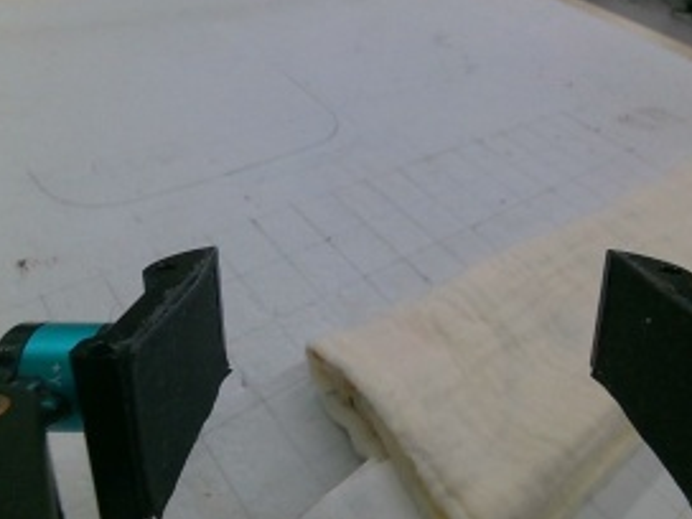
<question>How far is the spot at (675, 344) to the towel at pixel (581, 321)?</question>
<answer>about 107 millimeters</answer>
<question>I need to know which of the towel at pixel (581, 321) and the spot at (171, 423) is farther from the camera.</question>
<answer>the towel at pixel (581, 321)</answer>
<question>The spot at (555, 469) vs the spot at (675, 344), which is nearer the lens?</question>
<answer>the spot at (675, 344)</answer>
<question>Can you tell how far the spot at (354, 164) is from the camera?</question>
<answer>about 262 millimeters</answer>
<question>For this image, determine the depth of the spot at (385, 176).</question>
<answer>about 257 millimeters</answer>
<question>Work out how far the spot at (59, 477) is from the camera's viewpoint.</question>
<answer>about 141 millimeters</answer>
<question>From the camera, how far is the spot at (207, 113)?</question>
<answer>about 276 millimeters</answer>
